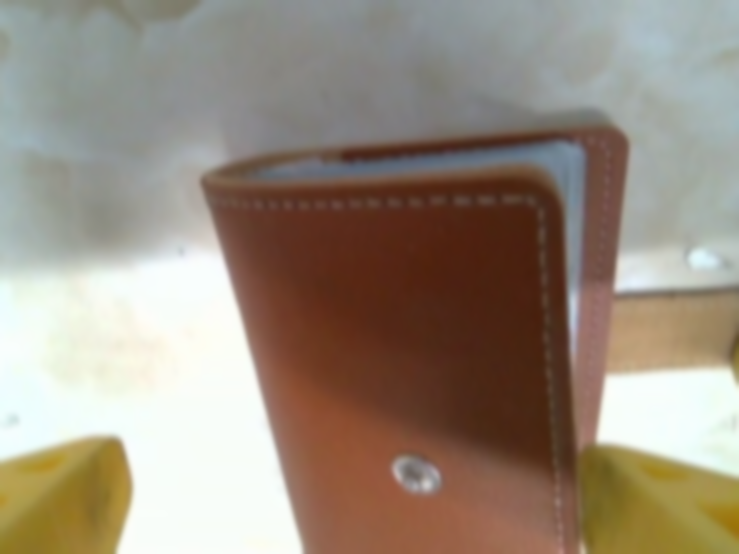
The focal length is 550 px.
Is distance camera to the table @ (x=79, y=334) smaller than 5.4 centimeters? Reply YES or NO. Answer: NO
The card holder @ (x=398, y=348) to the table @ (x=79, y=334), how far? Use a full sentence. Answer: The card holder @ (x=398, y=348) and the table @ (x=79, y=334) sit about 8.6 centimeters from each other.
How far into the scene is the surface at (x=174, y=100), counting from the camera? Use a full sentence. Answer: Relative to the camera, the surface at (x=174, y=100) sits at a depth of 10.8 centimeters.
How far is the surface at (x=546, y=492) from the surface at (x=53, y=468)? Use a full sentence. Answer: Measured in 3D, the distance from the surface at (x=546, y=492) to the surface at (x=53, y=468) is 7.7 centimeters.
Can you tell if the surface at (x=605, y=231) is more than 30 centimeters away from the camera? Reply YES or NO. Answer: NO
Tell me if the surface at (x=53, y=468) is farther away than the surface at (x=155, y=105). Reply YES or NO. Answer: NO
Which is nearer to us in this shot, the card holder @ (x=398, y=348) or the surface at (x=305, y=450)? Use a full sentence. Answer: When the card holder @ (x=398, y=348) and the surface at (x=305, y=450) are compared by distance to the camera, the closer is the card holder @ (x=398, y=348).
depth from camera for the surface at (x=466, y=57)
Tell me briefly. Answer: The depth of the surface at (x=466, y=57) is 10.7 centimeters.
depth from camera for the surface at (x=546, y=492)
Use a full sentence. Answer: From the viewpoint of this photo, the surface at (x=546, y=492) is 9.2 centimeters away.
